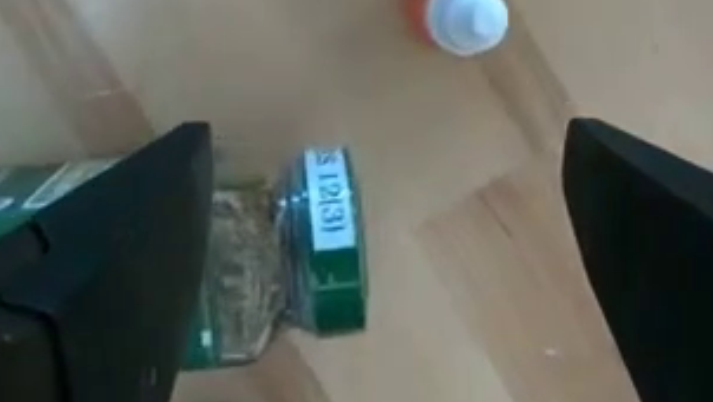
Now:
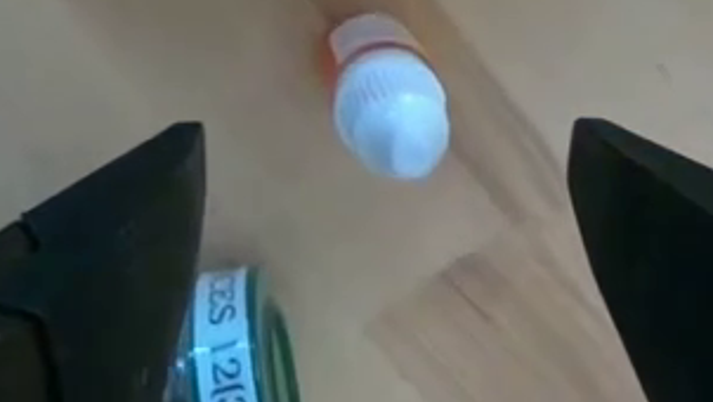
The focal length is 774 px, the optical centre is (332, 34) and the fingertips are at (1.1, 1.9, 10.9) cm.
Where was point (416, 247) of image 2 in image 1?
[460, 165]
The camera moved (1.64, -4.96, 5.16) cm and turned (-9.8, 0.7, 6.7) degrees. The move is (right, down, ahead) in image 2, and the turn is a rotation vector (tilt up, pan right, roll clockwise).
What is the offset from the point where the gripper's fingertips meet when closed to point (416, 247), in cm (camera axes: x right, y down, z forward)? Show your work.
Same point in image 1: (460, 165)
Lens distortion: small
Without the rotation = (460, 165) rotated by (9.8, -0.7, -6.7) degrees = (455, 17)
Disparity in y = 17 − 247 = -230 px
Pixels from centre = 17 − 34 = -17 px
Depth = (focal length × move down − pixels from centre × move ahead) / disparity = (774 × (-4.96) − (-17) × 5.16) / (-230) = (-3839.04 − (-87.72)) / (-230) = -3751.32 / (-230) = 16.3 cm
Right of the camera = (x − centre x) × depth / focal length = (416 − 332) × 16.3 / 774 = 1.8 cm
Down from the camera = (y − centre y) × depth / focal length = (247 − 34) × 16.3 / 774 = 4.5 cm
From the fingertips = (right, down, depth) − fingertips = (1.8, 4.5, 16.3) − (1.1, 1.9, 10.9) = (0.7, 2.6, 5.4) cm
Would the fingertips close on that exact spot? no
